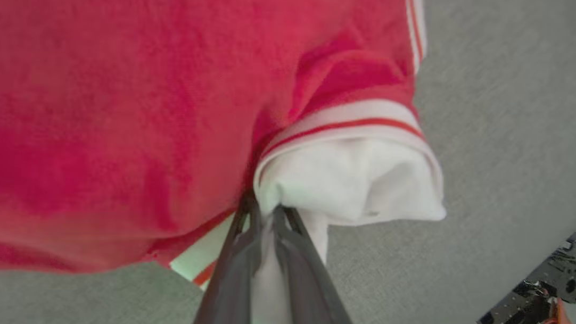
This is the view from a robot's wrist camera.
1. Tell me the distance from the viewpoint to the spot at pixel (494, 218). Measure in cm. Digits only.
17
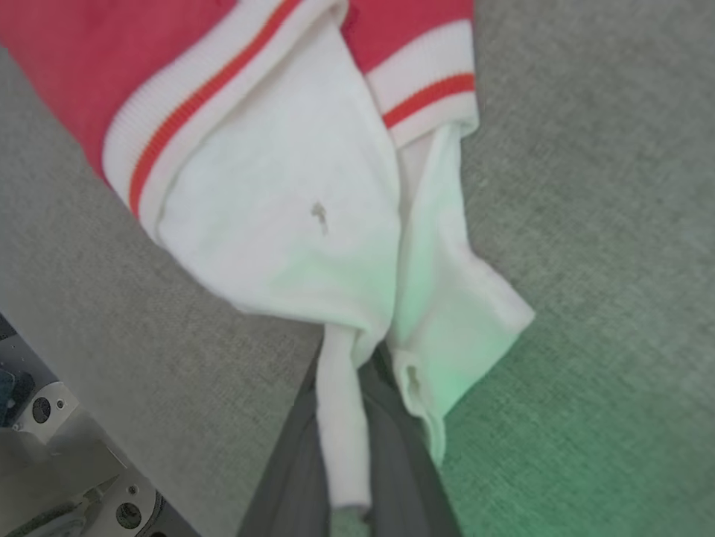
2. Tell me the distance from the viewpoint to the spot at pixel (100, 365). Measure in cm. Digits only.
12
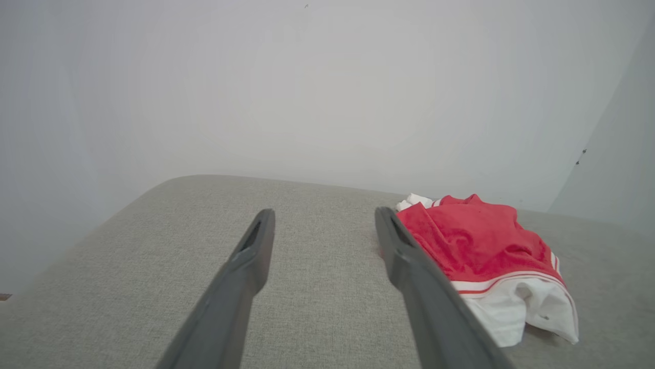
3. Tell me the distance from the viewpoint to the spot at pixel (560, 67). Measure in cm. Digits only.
58
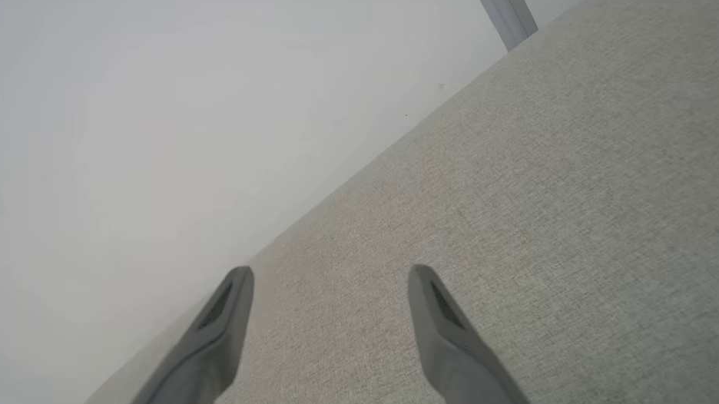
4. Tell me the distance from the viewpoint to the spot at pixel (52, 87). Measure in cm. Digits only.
50
